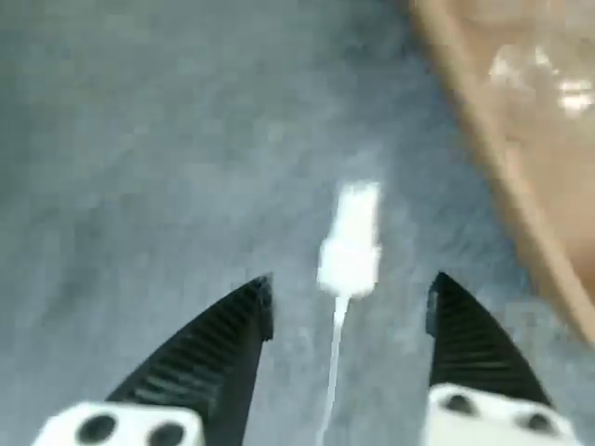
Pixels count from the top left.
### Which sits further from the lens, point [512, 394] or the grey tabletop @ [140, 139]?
the grey tabletop @ [140, 139]

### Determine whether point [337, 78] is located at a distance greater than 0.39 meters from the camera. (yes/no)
no

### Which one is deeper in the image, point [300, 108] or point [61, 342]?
point [61, 342]

